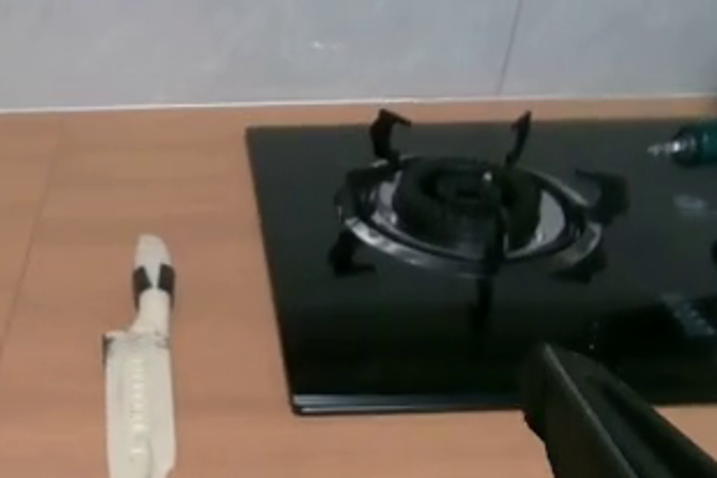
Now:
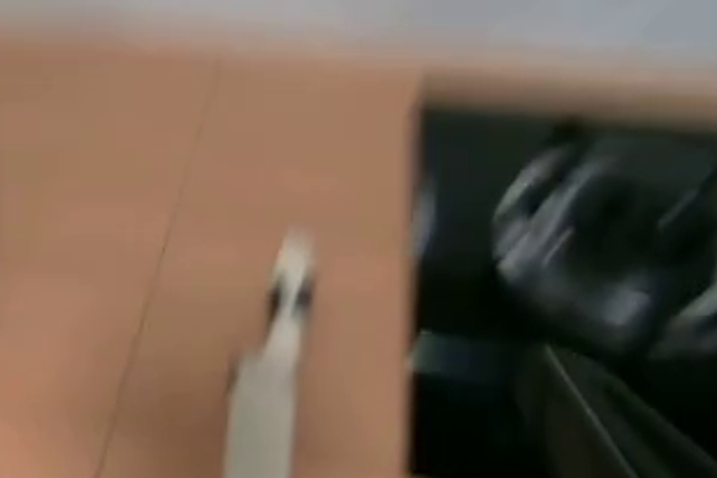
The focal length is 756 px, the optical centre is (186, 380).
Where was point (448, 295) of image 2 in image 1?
[303, 270]
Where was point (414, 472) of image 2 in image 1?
[297, 406]
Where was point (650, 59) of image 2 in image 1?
[438, 101]
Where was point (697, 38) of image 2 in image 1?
[470, 79]
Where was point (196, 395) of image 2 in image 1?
[68, 375]
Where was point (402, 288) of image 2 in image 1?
[259, 270]
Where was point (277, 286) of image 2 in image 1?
[139, 271]
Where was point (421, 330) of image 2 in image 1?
[282, 297]
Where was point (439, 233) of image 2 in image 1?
[285, 227]
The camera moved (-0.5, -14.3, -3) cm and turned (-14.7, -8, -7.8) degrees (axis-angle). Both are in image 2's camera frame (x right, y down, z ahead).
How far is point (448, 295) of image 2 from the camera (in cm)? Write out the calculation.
In image 1: (303, 270)
Lens distortion: small
Without the rotation = (303, 270) rotated by (14.7, 8, 7.8) degrees = (457, 79)
Shift in y = 79 - 295 = -216 px
Pixels from centre = 79 - 380 = -301 px
Depth = (focal length * move down - pixels from centre * move ahead) / shift = (756 * (-14.3) - (-301) * (-3)) / (-216) = (-10810.8 - 903) / (-216) = -11713.8 / (-216) = 54.2 cm
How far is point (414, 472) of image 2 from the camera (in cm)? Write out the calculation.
In image 1: (297, 406)
Lens distortion: small
Without the rotation = (297, 406) rotated by (14.7, 8, 7.8) degrees = (421, 231)
Shift in y = 231 - 472 = -241 px
Pixels from centre = 231 - 380 = -149 px
Depth = (focal length * move down - pixels from centre * move ahead) / shift = (756 * (-14.3) - (-149) * (-3)) / (-241) = (-10810.8 - 447) / (-241) = -11257.8 / (-241) = 46.7 cm
